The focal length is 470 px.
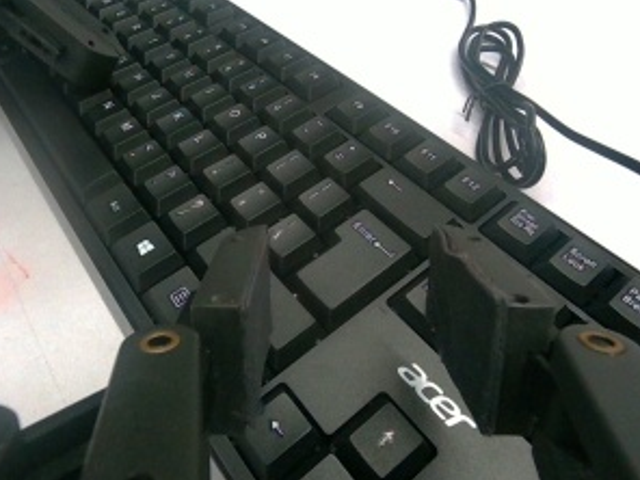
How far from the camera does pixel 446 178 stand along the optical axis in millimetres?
167

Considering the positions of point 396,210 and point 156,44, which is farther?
point 156,44

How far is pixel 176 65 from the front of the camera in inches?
8.35

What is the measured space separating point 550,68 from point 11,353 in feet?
0.883

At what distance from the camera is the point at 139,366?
6.4 centimetres

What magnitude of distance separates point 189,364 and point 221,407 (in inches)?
0.60

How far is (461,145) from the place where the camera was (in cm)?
20.8

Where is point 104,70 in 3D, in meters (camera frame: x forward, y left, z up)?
(0.206, 0.096, 0.076)

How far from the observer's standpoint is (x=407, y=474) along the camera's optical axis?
111 millimetres

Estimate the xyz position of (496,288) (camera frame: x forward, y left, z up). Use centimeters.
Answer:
(7.5, -2.8, -0.8)

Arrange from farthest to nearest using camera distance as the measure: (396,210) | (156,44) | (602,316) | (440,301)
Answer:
(156,44) → (396,210) → (602,316) → (440,301)

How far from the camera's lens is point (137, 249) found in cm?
15.1

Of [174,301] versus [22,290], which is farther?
[22,290]

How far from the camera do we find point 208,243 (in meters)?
0.151

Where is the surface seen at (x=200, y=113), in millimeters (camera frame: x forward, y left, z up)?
(193, 50, 52)

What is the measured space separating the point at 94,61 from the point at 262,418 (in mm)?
170

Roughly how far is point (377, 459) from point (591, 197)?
0.138 meters

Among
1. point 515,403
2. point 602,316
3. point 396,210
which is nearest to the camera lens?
point 515,403

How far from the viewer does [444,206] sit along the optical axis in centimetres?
16.1

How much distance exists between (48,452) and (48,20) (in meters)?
0.200

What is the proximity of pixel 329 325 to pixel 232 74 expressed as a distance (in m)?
0.126

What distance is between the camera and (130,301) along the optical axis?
0.470ft

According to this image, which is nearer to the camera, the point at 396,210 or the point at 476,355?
the point at 476,355
